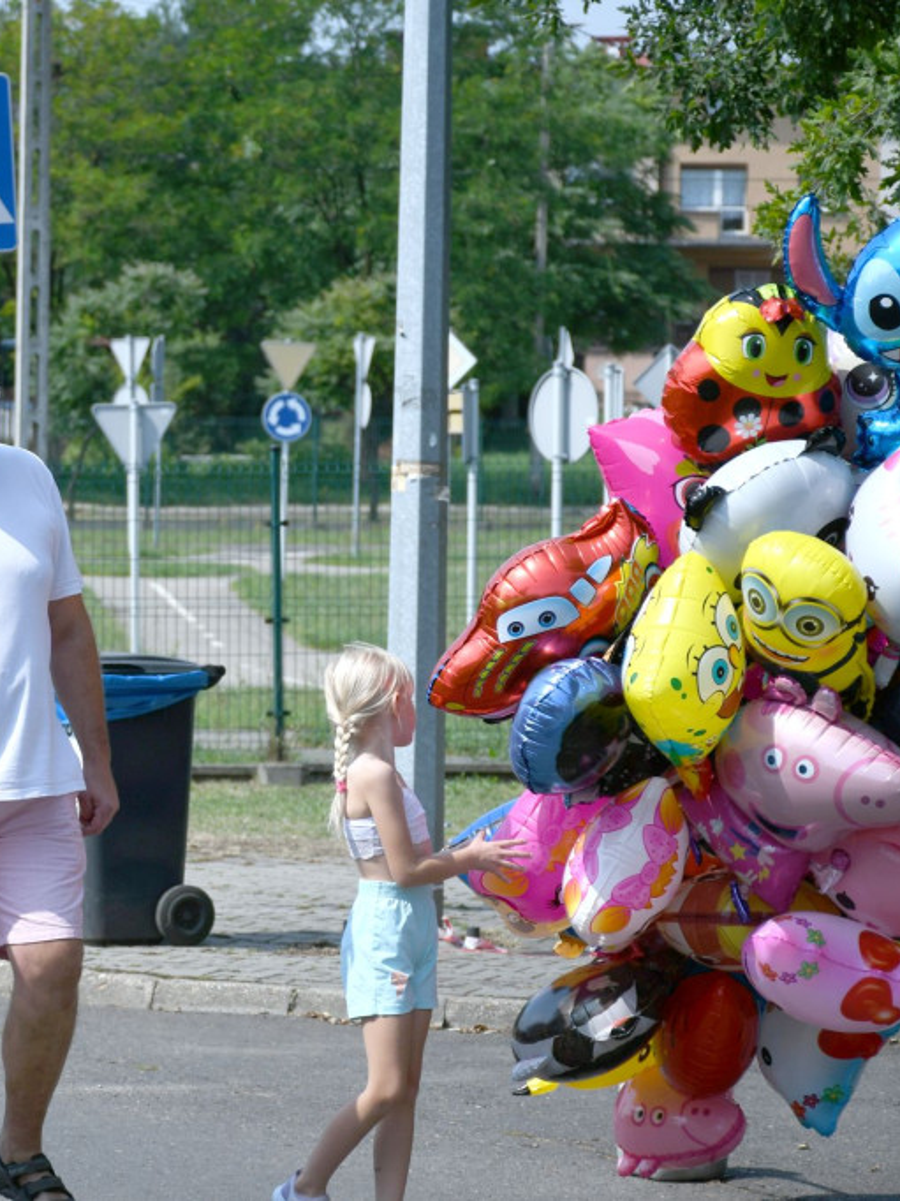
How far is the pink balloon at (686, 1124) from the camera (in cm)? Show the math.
Edge pixels: (612, 1123), (745, 1123)
True span ~ 33.3 cm
Apparent span = 745 - 612 = 133 px
Focal length ~ 4560 px
Depth = focal length * true span / apparent span = 4560 * 33.3 / 133 = 1141.7 cm
